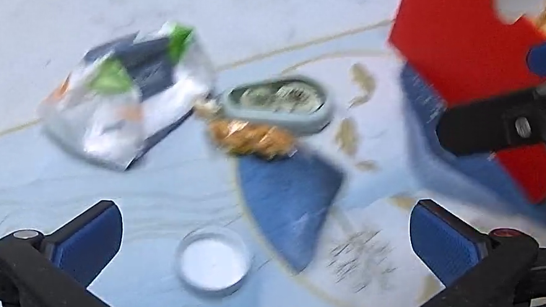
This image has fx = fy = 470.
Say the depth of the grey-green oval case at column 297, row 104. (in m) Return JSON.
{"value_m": 0.328}
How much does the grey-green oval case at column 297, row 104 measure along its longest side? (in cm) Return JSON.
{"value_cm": 7.3}
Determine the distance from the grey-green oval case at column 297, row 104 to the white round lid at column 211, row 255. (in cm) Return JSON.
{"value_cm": 12.6}
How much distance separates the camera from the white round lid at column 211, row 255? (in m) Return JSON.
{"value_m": 0.248}
